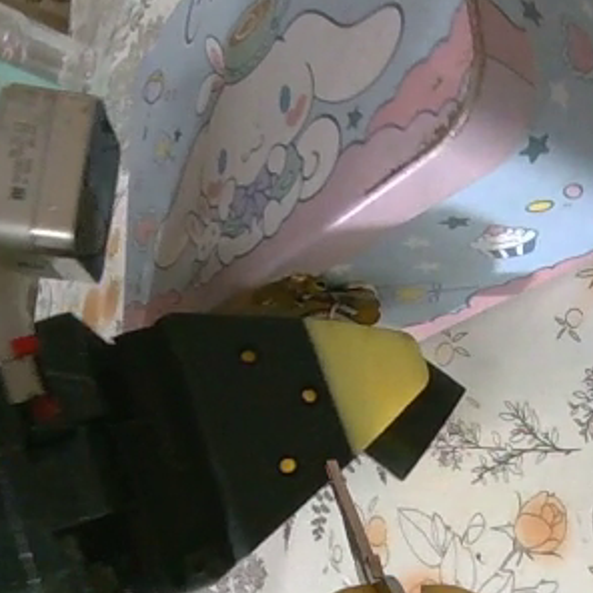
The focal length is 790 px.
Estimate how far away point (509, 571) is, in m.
0.222
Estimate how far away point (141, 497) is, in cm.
15.1
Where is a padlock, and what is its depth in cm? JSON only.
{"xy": [313, 293], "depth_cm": 19.8}
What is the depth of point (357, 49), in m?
0.170
